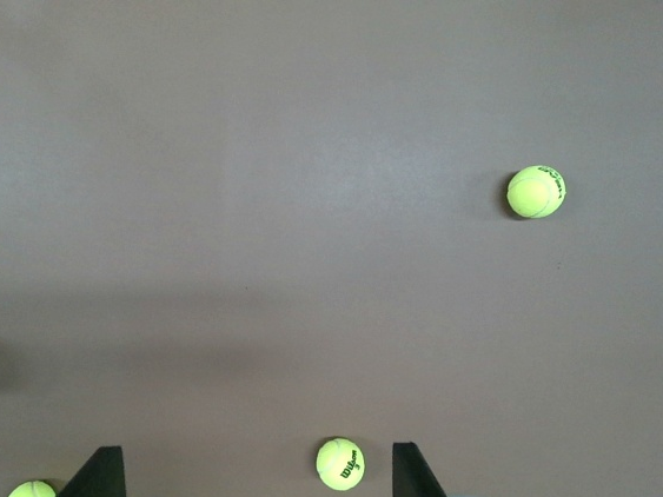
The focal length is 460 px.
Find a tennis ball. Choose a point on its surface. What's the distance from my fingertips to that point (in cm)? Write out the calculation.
Where the fingertips would meet: at (258, 450), depth ≈ 16.4 cm
Tennis ball: at (339, 464), depth ≈ 62.1 cm
Forward = object depth - fingertip depth = 62.1 - 16.4 = 45.7 cm
Right of the fingertips ≈ 8.0 cm
Down from the fingertips ≈ 18.7 cm
Total distance = √(forward² + right² + down²) = √(45.7² + 8.0² + 18.7²) = 50.0 cm
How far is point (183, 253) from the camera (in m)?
0.647
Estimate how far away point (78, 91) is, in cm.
62.0
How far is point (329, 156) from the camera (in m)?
0.623
